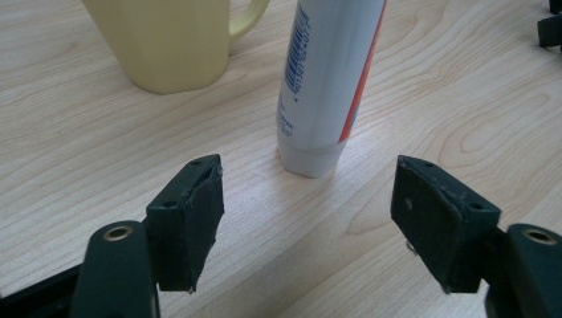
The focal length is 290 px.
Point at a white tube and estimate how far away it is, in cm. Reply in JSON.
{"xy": [336, 25], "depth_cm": 9.3}
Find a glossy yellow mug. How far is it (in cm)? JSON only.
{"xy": [168, 36], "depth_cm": 15.5}
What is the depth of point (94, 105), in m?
0.179
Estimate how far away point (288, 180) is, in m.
0.158
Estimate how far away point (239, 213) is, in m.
0.145
